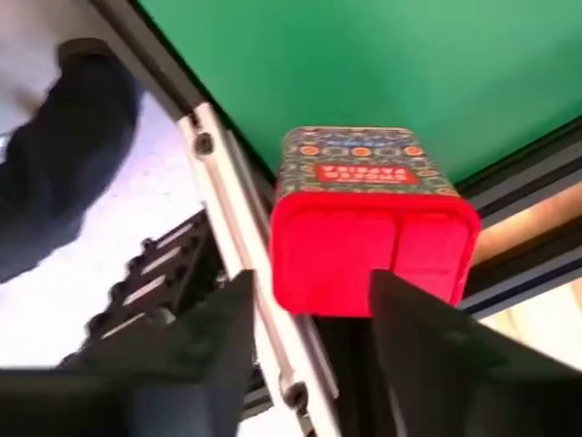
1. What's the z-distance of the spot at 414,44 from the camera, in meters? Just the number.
0.168
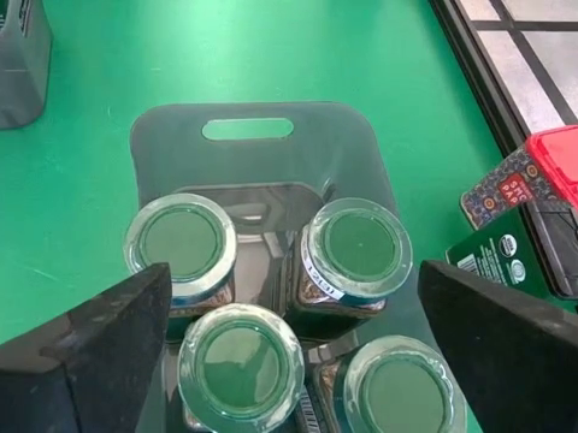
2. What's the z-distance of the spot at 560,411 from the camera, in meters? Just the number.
0.063
